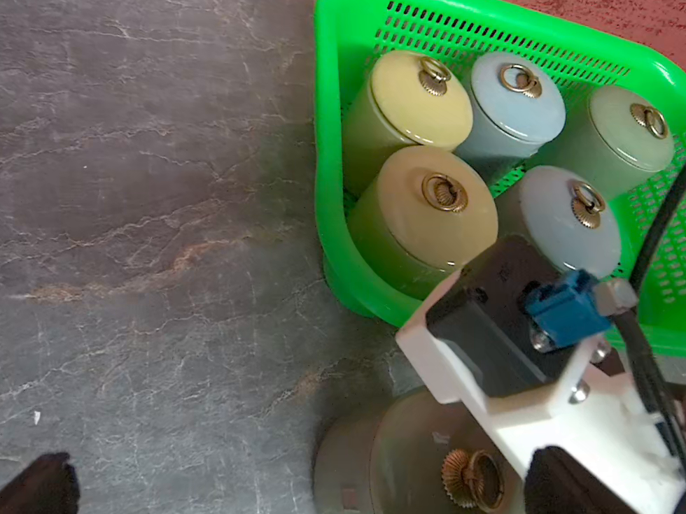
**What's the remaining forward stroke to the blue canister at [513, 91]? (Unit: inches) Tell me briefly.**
11.0 in more.

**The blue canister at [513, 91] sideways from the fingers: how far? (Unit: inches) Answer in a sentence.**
I'd say 6.1 in right.

